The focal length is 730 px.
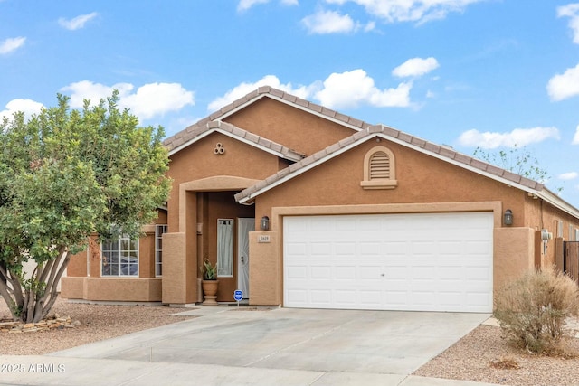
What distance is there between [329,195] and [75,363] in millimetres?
8022

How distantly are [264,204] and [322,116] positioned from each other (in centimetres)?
383

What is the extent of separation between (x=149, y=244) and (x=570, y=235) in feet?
47.5

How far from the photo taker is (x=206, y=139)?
19.3m

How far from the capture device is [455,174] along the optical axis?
16.5m

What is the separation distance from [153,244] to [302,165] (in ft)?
17.7

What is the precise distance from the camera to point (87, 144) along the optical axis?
601 inches

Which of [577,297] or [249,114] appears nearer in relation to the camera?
[577,297]

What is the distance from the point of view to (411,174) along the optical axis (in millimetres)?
16812

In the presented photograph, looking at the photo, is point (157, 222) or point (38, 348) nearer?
point (38, 348)

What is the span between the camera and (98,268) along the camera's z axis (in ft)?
68.1

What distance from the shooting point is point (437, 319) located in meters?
15.4

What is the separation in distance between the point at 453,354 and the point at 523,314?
1.23 meters

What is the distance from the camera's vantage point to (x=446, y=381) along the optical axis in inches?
372

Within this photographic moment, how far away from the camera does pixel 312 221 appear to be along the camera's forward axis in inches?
703

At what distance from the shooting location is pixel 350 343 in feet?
40.9

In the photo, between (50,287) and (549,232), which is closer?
(50,287)

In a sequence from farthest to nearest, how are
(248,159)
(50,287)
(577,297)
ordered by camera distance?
(248,159) > (50,287) > (577,297)

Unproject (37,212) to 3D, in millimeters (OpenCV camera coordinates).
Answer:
(-4819, 381, 13969)

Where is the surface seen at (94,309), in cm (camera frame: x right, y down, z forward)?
(-516, 309, 1931)

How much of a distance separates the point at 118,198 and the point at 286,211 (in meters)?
4.36

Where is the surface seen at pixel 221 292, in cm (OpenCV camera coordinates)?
(-190, 277, 2036)

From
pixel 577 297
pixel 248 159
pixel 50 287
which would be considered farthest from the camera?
pixel 248 159
